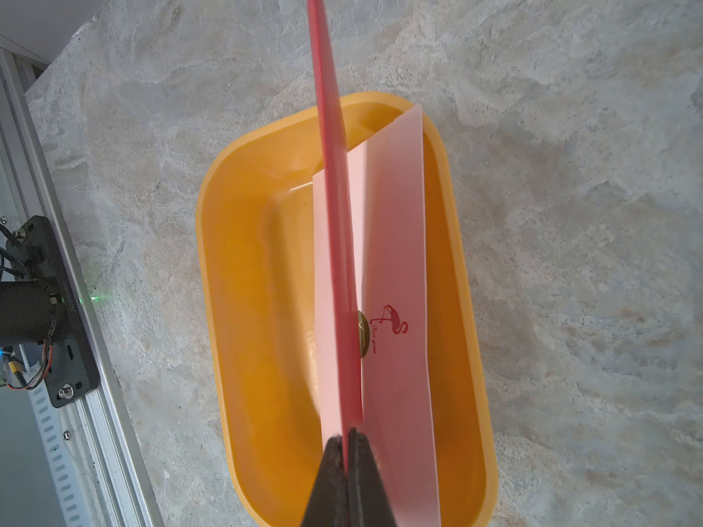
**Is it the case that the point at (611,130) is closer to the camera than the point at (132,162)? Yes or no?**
yes

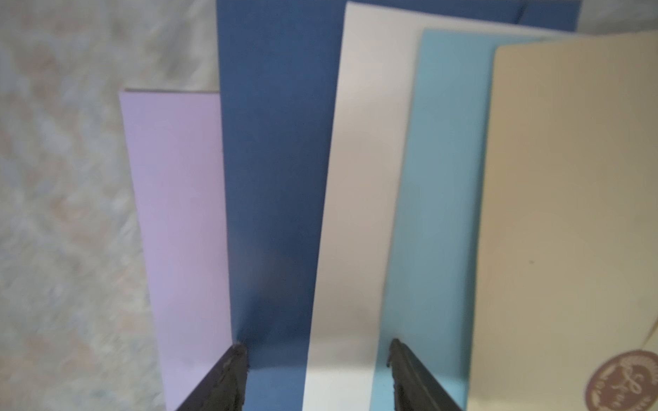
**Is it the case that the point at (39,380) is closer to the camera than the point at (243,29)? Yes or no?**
no

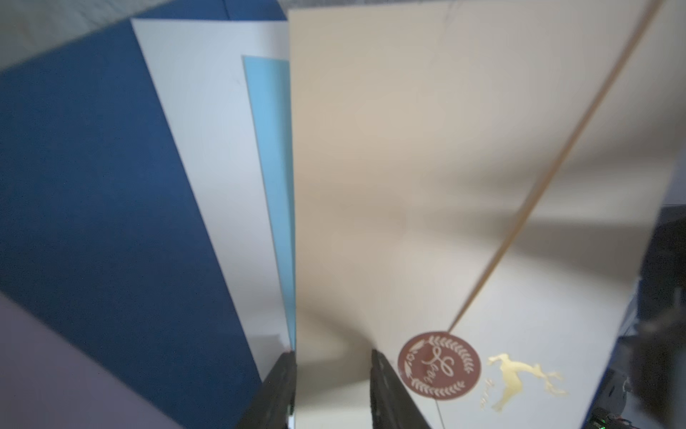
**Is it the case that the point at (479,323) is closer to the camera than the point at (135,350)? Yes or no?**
no

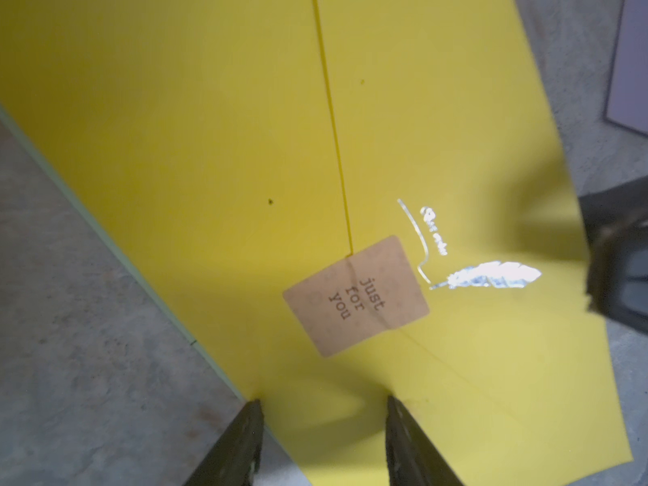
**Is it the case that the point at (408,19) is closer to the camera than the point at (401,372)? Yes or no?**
yes

